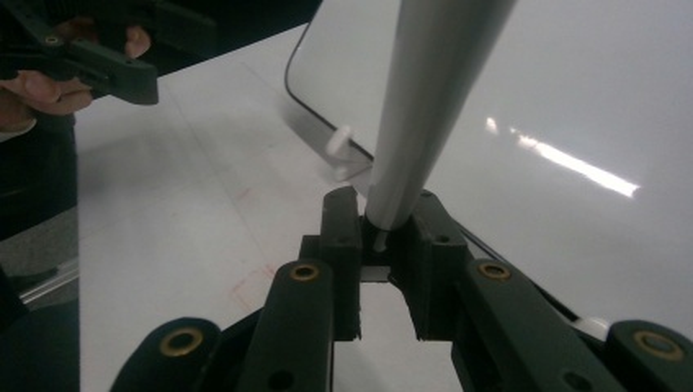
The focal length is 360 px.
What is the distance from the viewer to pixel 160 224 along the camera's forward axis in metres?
0.25

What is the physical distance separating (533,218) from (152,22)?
0.25 metres

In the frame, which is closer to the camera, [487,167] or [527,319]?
[527,319]

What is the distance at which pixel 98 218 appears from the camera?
0.879 ft

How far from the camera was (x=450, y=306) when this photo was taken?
7.6 centimetres

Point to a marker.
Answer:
(433, 98)

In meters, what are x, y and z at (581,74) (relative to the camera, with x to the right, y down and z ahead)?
(0.099, -0.051, 0.148)

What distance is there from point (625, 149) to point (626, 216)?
0.03 m

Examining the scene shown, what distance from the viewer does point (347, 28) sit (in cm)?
26.5

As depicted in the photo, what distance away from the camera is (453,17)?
3.9 centimetres

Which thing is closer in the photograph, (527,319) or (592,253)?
(527,319)

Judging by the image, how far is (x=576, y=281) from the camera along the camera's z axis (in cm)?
13.1

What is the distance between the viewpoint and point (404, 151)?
6.1cm

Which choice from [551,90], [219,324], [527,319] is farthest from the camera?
[219,324]

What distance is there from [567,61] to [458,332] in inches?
5.39

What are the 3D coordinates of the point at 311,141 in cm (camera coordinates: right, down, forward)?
(-2.9, -4.5, 29.6)

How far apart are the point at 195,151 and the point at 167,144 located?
0.04m

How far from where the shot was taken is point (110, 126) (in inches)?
14.51
